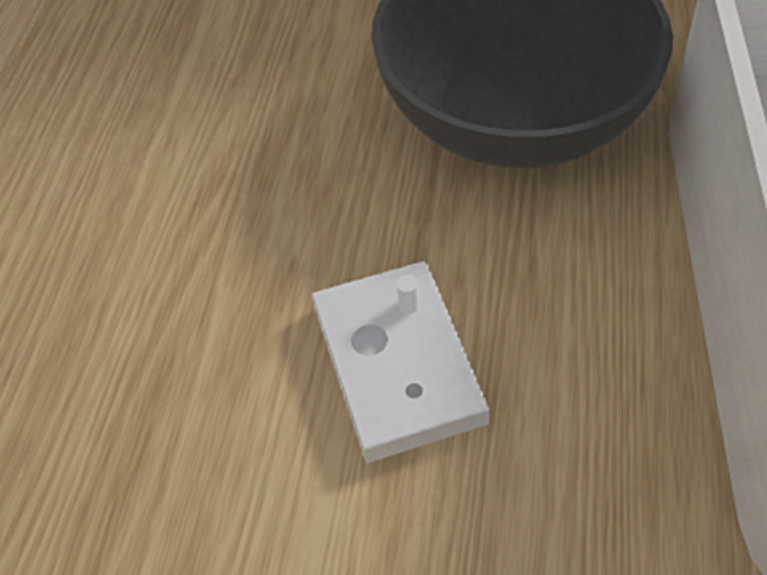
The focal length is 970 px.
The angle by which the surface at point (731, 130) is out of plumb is 0°.
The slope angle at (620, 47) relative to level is 56°.
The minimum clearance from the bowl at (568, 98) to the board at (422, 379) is 4 cm.
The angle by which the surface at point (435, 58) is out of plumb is 46°.
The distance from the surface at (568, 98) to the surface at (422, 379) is 15 cm.
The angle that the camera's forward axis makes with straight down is 36°.
